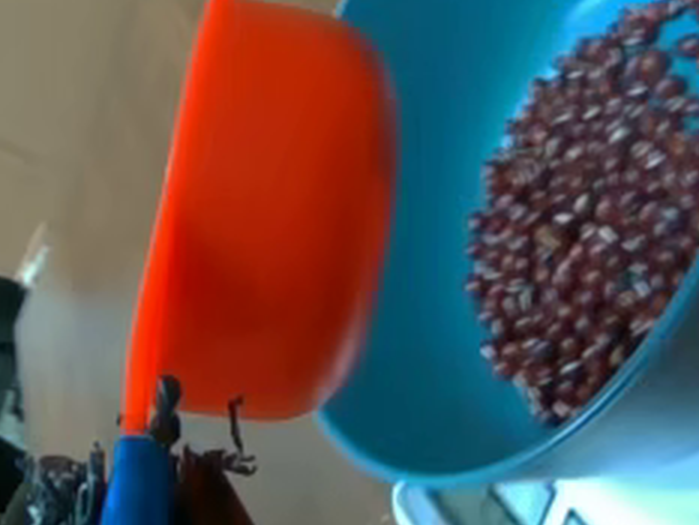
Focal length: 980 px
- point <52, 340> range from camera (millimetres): 904
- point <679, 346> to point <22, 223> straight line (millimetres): 967
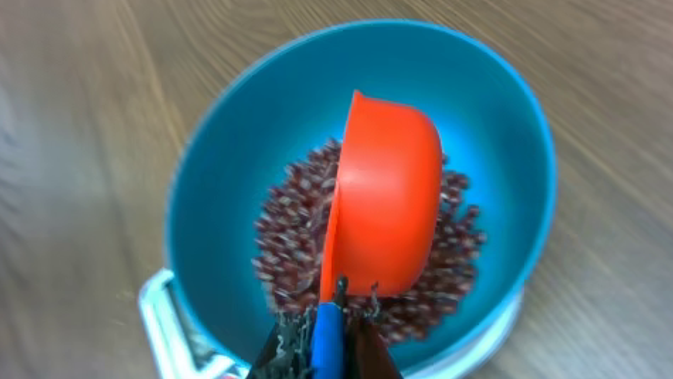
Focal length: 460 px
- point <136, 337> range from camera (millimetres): 307
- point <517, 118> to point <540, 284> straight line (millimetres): 101
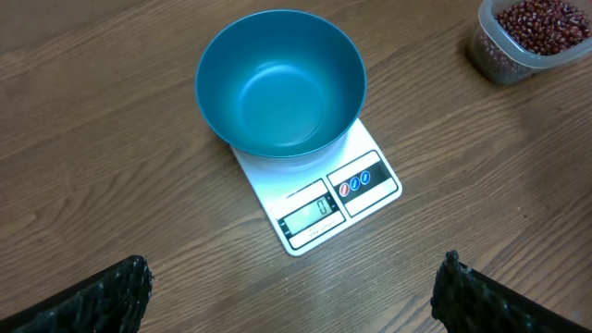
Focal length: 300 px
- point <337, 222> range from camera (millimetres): 335
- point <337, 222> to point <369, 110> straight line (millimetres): 158
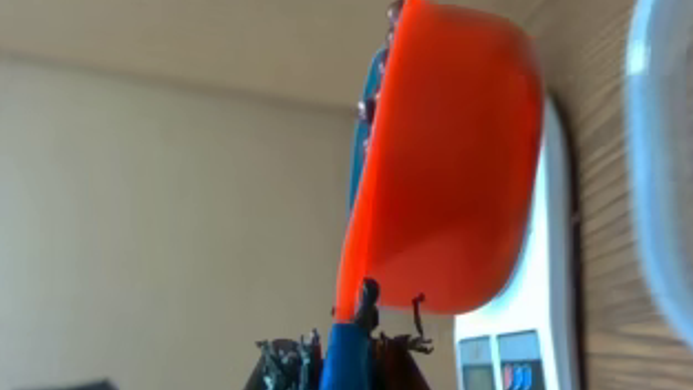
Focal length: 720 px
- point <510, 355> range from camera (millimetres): 401
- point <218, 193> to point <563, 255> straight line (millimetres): 890
